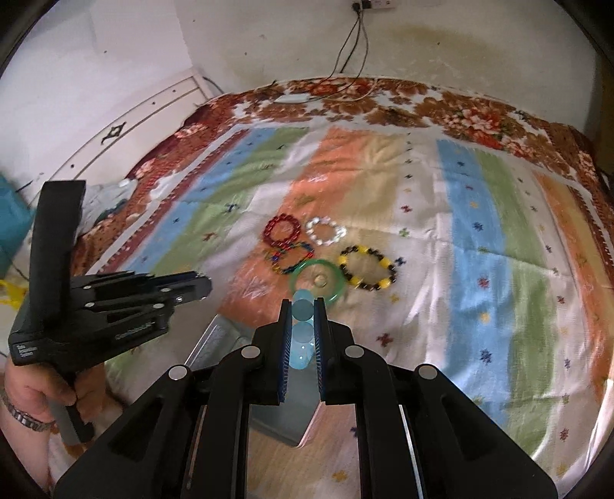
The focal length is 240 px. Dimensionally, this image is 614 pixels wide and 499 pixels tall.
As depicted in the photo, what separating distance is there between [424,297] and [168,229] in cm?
51.5

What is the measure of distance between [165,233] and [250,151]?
340 millimetres

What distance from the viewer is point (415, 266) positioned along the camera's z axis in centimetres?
31.7

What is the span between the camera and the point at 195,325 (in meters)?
0.304

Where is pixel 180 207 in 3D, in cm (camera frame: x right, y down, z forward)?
(-30.5, -10.7, 51.0)

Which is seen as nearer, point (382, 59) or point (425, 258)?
point (425, 258)

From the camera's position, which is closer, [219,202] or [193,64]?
[219,202]

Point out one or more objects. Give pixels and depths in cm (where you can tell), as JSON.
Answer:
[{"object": "tray", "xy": [276, 418], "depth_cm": 21.5}, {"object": "pale blue bracelet", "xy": [301, 329]}]

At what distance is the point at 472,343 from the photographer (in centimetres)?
23.0

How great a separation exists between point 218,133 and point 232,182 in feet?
1.329

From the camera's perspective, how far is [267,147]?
621mm

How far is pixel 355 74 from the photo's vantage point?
2.610ft

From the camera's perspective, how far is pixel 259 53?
2.689 ft

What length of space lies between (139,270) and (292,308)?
432mm

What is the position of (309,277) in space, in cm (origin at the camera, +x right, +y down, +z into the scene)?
(0.5, 3.7, 33.7)

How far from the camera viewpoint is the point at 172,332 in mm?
296

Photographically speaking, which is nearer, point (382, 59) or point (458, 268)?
point (458, 268)

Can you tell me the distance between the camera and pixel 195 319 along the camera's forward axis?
0.310m
